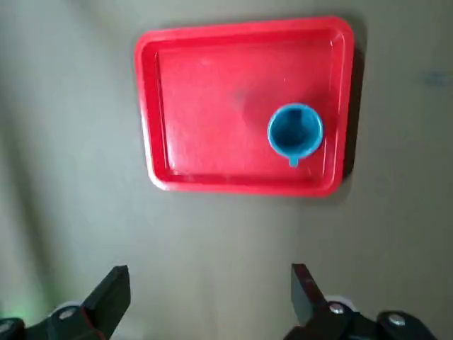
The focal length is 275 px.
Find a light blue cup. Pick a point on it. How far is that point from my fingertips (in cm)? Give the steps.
Where the fingertips would meet: pixel (212, 267), depth ≈ 15.6 cm
Light blue cup: pixel (294, 131), depth ≈ 44.5 cm
Ahead = object depth - fingertip depth = 44.5 - 15.6 = 28.9 cm
Right of the fingertips ≈ 11.8 cm
Down from the fingertips ≈ -11.8 cm
Straight-line distance = √(ahead² + right² + down²) = √(28.9² + 11.8² + (-11.8)²) = 33.4 cm
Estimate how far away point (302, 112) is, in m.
0.42
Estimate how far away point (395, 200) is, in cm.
44.9
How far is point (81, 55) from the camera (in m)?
0.49
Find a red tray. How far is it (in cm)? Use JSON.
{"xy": [211, 106], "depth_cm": 46.5}
